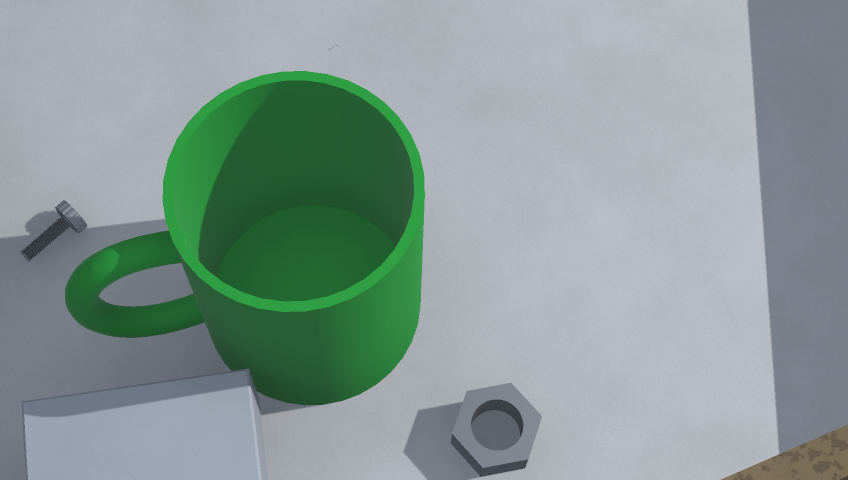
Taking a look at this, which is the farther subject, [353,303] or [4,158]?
[4,158]

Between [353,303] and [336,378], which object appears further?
[336,378]

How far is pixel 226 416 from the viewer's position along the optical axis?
1.479 ft

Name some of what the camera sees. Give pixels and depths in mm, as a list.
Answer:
- nut [499, 402]: 481 mm

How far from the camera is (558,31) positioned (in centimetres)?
54.2

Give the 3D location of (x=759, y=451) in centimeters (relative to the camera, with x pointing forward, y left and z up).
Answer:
(48.6, -11.0, -6.9)

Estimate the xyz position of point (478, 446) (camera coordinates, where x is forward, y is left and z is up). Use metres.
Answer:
(0.472, -0.017, -0.066)

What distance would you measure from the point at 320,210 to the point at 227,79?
63 mm

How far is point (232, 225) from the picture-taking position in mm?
493

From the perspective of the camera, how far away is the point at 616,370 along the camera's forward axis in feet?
1.626

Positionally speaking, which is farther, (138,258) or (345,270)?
(345,270)

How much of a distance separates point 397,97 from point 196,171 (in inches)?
4.56

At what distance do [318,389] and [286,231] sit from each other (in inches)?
2.49

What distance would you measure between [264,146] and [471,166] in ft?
0.298

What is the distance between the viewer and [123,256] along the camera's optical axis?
0.417m

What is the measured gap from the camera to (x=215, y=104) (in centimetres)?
42.1

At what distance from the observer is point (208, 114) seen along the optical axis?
1.377ft

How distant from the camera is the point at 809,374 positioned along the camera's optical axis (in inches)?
19.53
